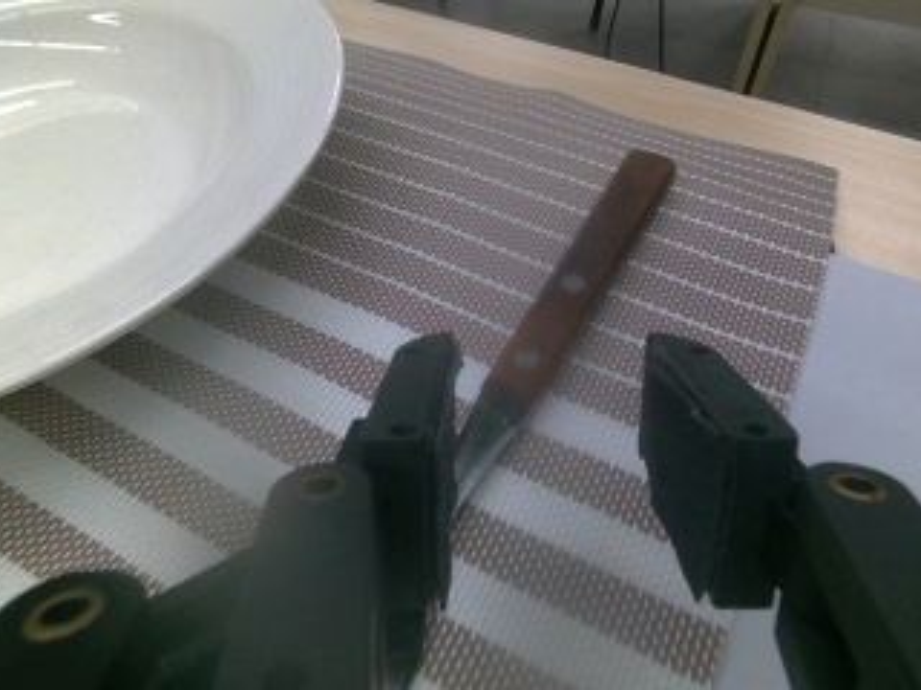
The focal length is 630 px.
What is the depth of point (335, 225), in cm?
18.8
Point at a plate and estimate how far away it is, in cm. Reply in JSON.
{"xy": [107, 127], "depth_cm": 20.9}
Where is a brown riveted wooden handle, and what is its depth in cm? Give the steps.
Pixel: (533, 352)
Endpoints: (557, 266), (603, 294)
Apparent size = √((603 - 557)² + (294 - 266)²) = 54 px
Actual size ≈ 1.4 cm
Depth = focal length × actual size / apparent size = 630 × 1.4 / 54 = 16.3 cm
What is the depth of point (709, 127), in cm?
24.2
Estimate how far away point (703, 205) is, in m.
0.192
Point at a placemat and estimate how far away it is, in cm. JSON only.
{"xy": [110, 467], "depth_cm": 14.2}
